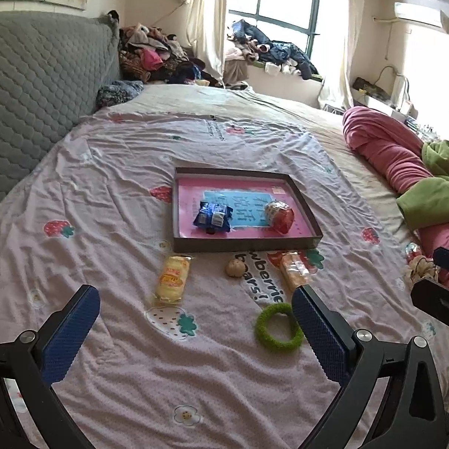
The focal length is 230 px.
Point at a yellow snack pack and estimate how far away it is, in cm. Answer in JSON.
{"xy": [171, 283], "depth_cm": 33.1}
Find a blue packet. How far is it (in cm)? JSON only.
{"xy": [215, 217], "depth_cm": 44.0}
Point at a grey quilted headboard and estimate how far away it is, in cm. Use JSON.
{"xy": [26, 95], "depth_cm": 51.4}
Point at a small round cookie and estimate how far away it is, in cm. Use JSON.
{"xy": [235, 268], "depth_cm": 37.8}
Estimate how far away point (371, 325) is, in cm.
29.4
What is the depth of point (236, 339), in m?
0.293
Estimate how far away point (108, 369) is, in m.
0.235
